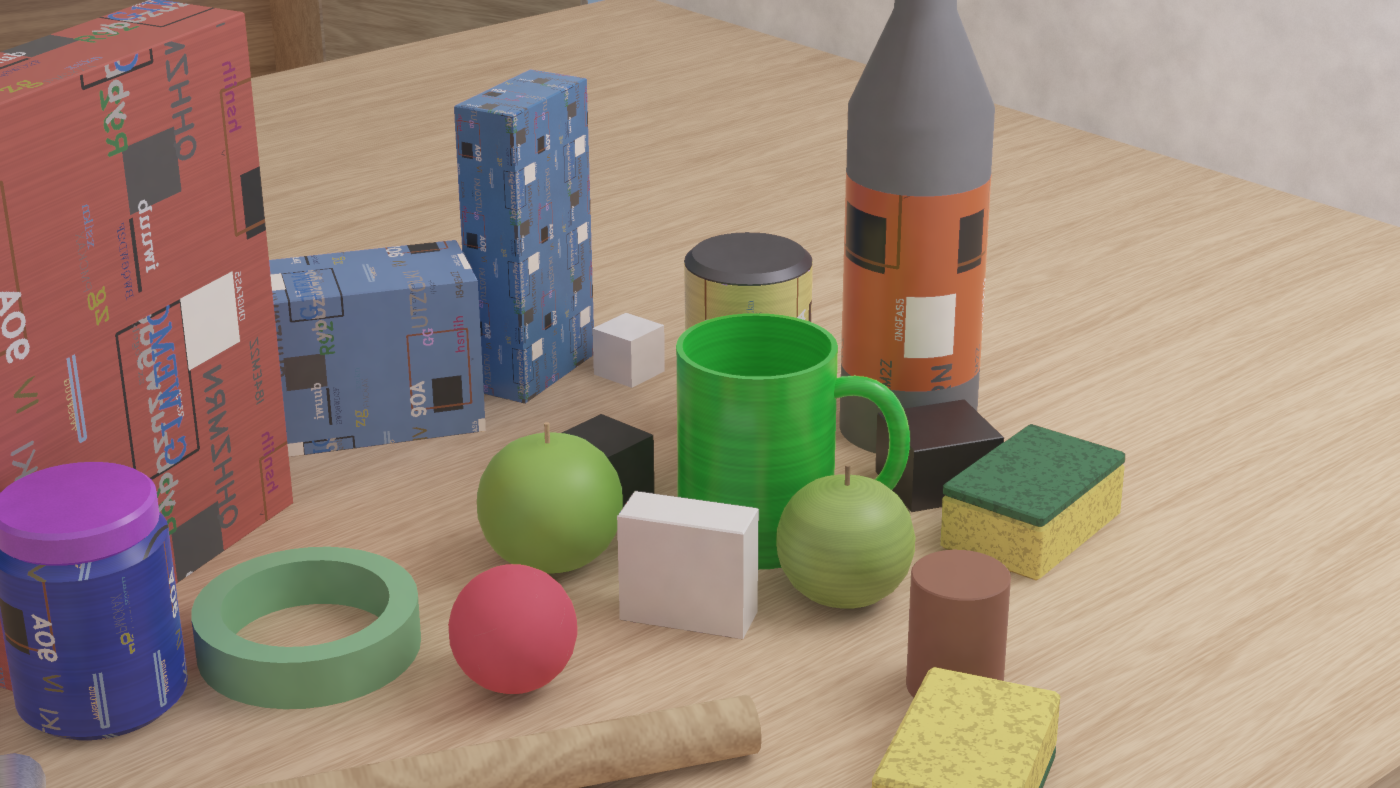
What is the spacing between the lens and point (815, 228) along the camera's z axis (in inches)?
56.95

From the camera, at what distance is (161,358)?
97.3cm

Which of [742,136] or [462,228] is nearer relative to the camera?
[462,228]

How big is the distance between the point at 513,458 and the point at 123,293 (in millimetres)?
195

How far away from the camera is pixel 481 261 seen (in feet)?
3.841

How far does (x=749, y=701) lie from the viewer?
0.877 meters

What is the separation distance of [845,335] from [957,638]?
27.4cm

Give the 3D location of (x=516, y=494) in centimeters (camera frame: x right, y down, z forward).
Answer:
(-8.7, 4.7, 98.9)

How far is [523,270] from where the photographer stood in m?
1.164

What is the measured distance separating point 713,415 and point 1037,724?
23.3 cm

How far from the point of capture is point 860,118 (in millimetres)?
1070

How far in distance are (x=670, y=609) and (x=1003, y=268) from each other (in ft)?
1.620

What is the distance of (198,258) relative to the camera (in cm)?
98.2

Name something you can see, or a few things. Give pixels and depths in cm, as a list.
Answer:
- sponge (1033, 499): 101.4 cm
- box (688, 564): 95.9 cm

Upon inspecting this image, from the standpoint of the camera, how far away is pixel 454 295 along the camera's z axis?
44.30 inches

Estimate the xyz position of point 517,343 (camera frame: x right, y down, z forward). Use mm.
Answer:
(-103, -28, 1181)

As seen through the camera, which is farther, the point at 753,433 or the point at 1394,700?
the point at 753,433
